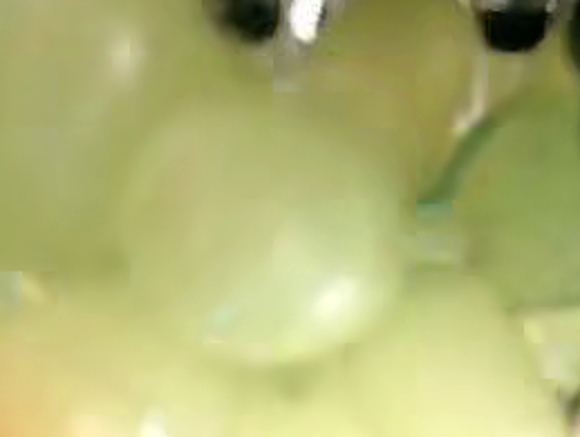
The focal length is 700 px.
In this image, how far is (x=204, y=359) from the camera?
6.1 centimetres

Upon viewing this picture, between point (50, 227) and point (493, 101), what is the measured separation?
4.9 centimetres

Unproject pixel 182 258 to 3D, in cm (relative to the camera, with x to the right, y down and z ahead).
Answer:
(-0.9, 0.4, 6.0)

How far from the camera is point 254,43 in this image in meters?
0.095

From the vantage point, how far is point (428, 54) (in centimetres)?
8.0

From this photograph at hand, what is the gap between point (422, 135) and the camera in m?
0.077

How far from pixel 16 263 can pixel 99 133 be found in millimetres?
13

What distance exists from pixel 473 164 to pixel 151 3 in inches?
1.37

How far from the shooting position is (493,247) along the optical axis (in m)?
0.075

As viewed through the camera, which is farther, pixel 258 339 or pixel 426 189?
pixel 426 189

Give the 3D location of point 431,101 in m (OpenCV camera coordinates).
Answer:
(0.015, -0.013, 0.078)

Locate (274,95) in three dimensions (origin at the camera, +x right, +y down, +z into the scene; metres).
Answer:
(-0.001, -0.011, 0.069)

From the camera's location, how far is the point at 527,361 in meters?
0.075

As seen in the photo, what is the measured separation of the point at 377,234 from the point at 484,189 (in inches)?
0.78

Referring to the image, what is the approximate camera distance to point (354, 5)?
8.4 cm

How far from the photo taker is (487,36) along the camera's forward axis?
0.094 metres

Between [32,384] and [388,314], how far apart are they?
32 millimetres

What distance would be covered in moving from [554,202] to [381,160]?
0.062 ft

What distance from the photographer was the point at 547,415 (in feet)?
0.248
